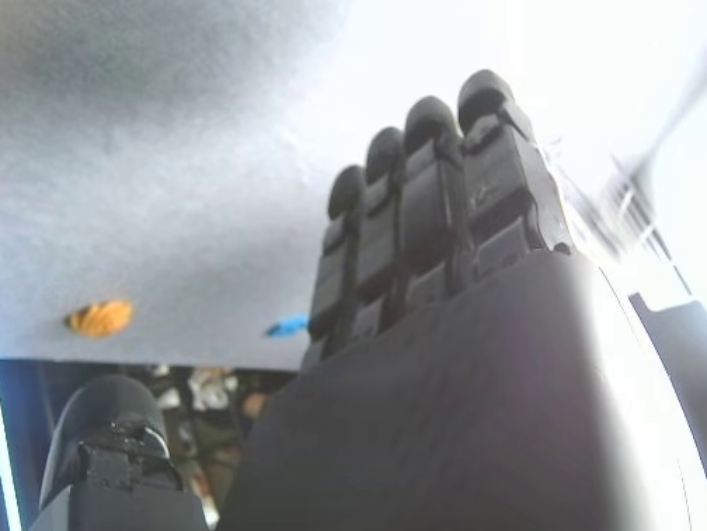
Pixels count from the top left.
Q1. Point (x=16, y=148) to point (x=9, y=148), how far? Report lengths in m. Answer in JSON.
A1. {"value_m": 0.002}

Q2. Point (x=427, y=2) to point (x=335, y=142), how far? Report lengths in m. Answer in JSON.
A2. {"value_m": 0.090}

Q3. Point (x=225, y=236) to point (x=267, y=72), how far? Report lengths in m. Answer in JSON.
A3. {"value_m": 0.144}

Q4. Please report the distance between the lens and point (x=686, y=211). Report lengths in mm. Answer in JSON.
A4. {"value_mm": 622}

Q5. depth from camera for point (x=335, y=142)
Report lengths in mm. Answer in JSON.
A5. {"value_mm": 271}

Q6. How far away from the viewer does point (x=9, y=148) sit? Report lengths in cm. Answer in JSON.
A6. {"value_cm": 17.7}

